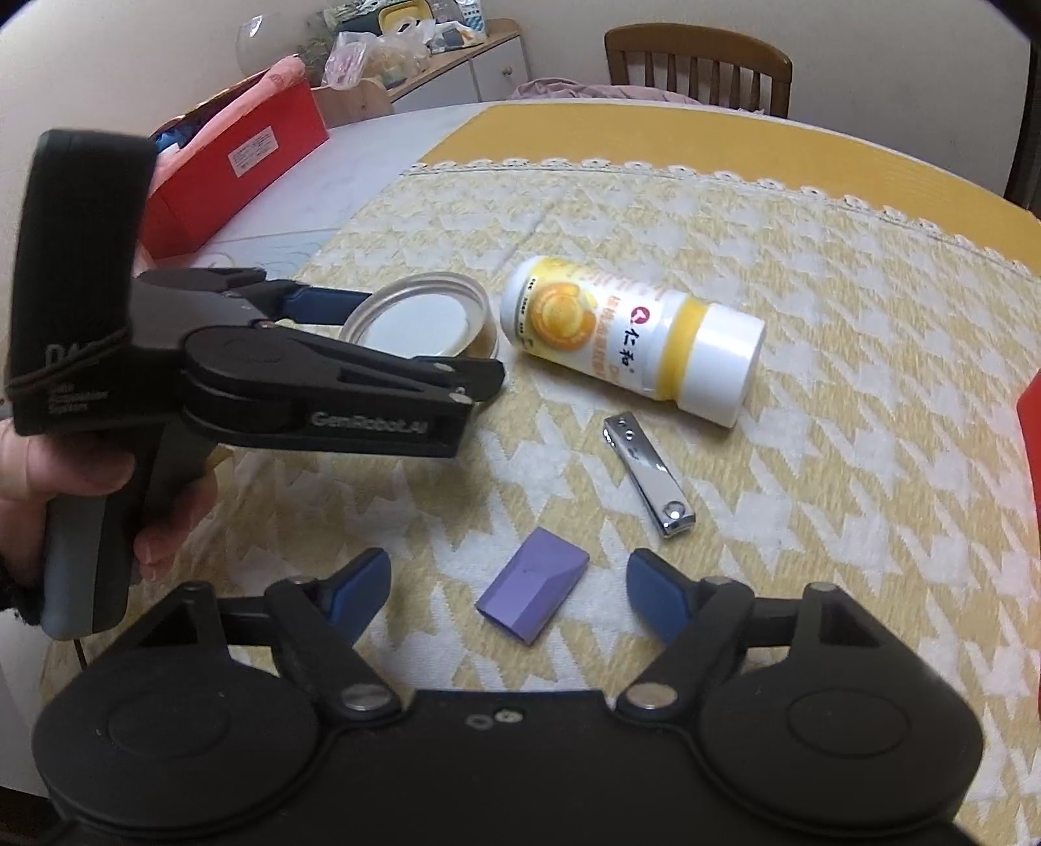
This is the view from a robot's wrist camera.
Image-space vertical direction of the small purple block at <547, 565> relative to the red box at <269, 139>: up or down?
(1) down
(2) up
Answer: (1) down
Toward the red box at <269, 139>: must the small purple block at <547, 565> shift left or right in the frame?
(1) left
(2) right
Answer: (1) left
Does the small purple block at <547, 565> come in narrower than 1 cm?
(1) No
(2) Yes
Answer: (1) No
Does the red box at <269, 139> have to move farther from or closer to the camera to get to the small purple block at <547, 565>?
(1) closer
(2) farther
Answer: (1) closer
